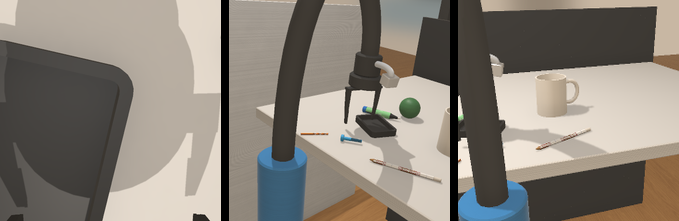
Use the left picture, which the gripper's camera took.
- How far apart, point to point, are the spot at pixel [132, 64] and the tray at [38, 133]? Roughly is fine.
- Around 53 mm.
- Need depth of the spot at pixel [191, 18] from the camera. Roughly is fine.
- Estimated at 122 mm.
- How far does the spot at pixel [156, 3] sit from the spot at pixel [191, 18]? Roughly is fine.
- Close to 17 mm.
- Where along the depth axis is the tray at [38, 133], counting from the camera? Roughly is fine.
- Depth: 126 mm.
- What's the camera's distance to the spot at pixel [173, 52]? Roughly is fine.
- Close to 125 mm.
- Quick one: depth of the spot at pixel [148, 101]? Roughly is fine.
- The depth is 129 mm.
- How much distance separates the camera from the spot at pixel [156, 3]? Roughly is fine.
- I'd estimate 120 mm.
